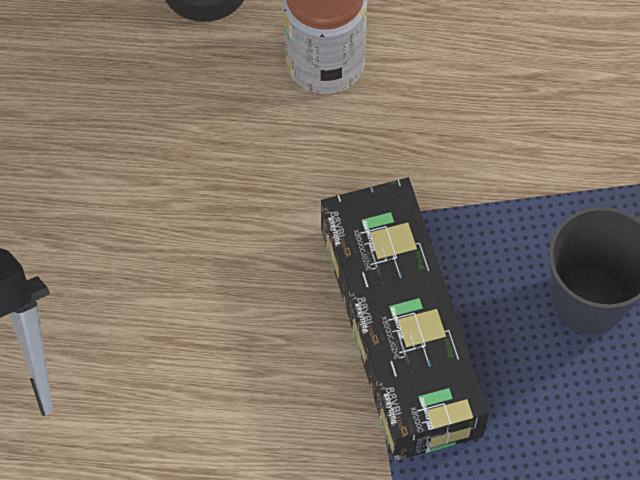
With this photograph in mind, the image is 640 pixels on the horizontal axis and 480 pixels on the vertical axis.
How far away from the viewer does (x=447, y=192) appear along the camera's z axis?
1.53 meters

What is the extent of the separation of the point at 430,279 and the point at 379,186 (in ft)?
0.30

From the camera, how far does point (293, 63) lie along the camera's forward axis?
154.2 cm

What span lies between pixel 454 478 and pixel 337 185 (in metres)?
0.28

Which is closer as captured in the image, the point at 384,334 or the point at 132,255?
the point at 384,334

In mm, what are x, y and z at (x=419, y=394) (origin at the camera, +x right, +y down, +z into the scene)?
(78, 121, 1387)

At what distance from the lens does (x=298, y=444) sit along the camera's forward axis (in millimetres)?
1436

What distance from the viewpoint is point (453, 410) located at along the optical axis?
1.38m

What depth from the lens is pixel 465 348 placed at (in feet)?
4.60

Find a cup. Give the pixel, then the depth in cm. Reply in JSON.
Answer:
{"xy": [595, 269], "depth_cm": 149.1}

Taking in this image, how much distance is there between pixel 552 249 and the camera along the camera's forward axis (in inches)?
55.24

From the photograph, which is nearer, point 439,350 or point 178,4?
point 439,350

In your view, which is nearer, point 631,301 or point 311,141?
point 631,301

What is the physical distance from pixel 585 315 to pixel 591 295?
0.226 feet

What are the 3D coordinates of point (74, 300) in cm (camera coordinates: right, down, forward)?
(-20.7, 5.1, 149.0)

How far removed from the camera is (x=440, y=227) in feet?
4.96

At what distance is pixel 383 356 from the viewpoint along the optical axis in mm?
1400

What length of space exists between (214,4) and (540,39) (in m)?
0.29
